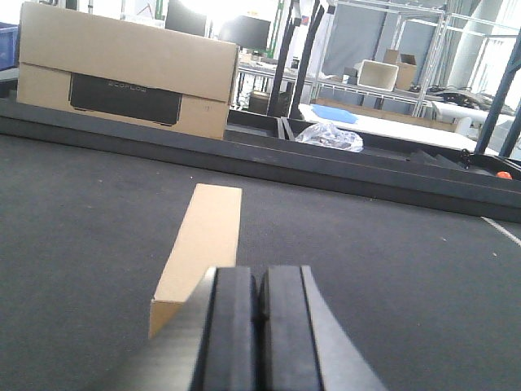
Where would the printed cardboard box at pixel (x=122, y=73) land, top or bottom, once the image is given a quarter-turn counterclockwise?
Bottom
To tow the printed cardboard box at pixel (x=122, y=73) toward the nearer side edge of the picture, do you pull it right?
No
